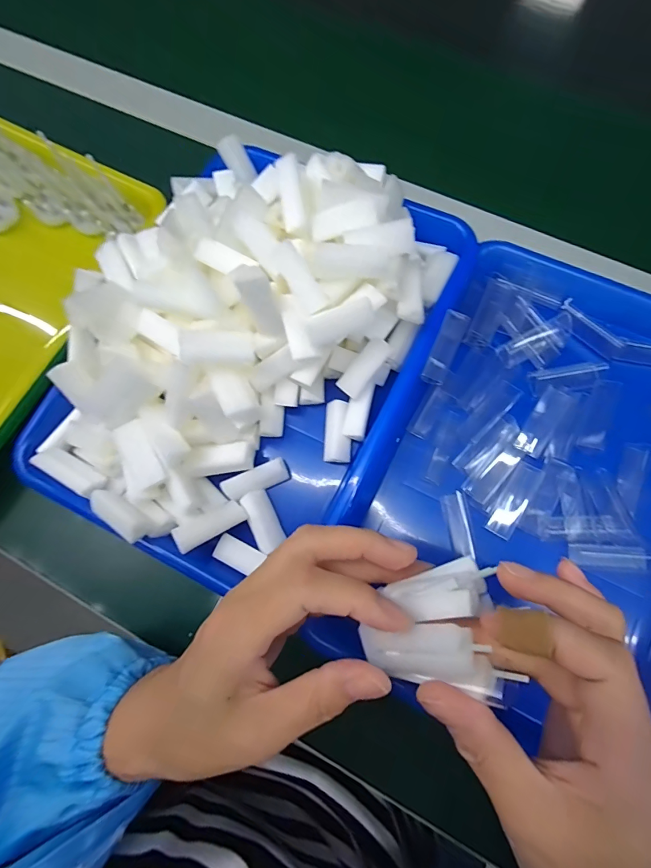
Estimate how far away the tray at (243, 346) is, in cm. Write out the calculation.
Opposite edges: (378, 164), (158, 557)
Physical size ≈ 32.6 cm
Apparent size = √((378 − 158)² + (557 − 164)²) = 450 px
Focal length ≈ 390 px
Distance from the camera = focal length × physical size / apparent size = 390 × 32.6 / 450 = 28.3 cm
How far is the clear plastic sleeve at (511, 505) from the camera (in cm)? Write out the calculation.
Opposite edges: (532, 464), (493, 533)
Physical size ≈ 5.4 cm
Apparent size = √((532 − 493)² + (533 − 464)²) = 79 px
Distance from the camera = focal length × physical size / apparent size = 390 × 5.4 / 79 = 26.7 cm
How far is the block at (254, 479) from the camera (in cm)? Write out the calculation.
Opposite edges: (224, 494), (287, 466)
Physical size ≈ 5.0 cm
Apparent size = √((287 − 224)² + (494 − 466)²) = 69 px
Distance from the camera = focal length × physical size / apparent size = 390 × 5.0 / 69 = 28.3 cm
